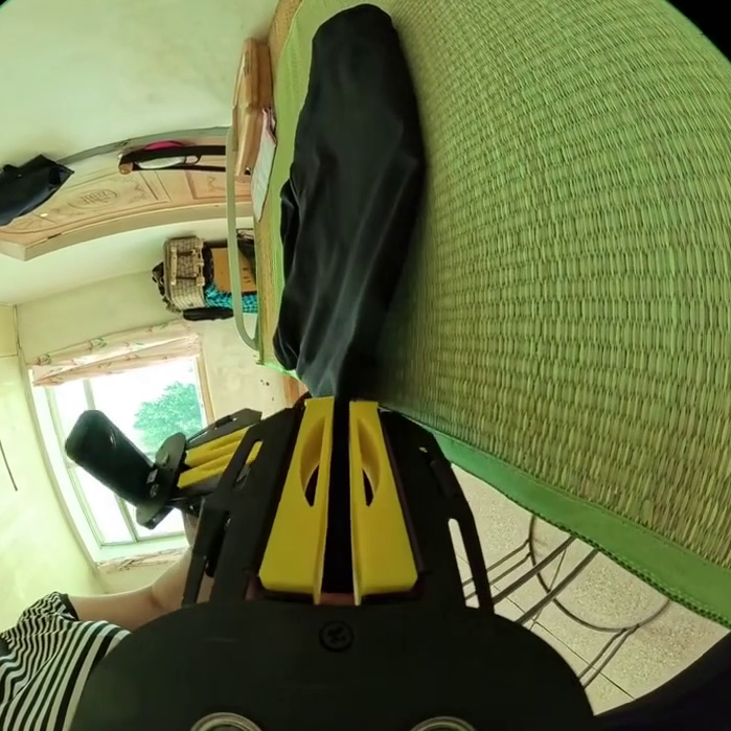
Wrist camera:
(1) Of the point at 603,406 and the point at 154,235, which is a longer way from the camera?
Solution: point at 154,235
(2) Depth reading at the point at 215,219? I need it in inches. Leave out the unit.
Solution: 86.4
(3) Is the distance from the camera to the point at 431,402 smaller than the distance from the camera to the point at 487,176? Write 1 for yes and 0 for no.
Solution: 0
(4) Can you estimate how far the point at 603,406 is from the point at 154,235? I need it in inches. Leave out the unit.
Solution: 122.0
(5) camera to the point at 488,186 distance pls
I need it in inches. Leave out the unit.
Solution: 6.2
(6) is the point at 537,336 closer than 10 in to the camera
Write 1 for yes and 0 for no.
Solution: 1
